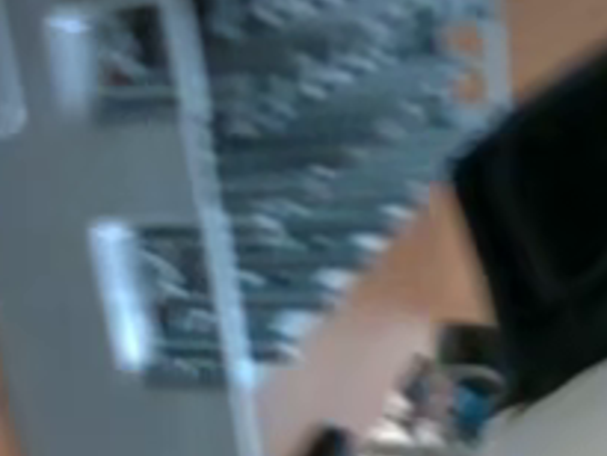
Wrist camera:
> Is the gap between the camera and the point at [90, 439] smaller than 50 centimetres?
yes
> What's the depth of the point at [232, 442] in this frame?
33.8 centimetres
> Between the point at [241, 259] and the point at [362, 190], how much farther out is the latter?
8.2 centimetres
> depth from camera for the point at [564, 51]
87.6 centimetres
> When you look at this photo, can you tell me which of the two, the point at [270, 105] or the point at [4, 39], is positioned farther away from the camera that took it?
the point at [270, 105]
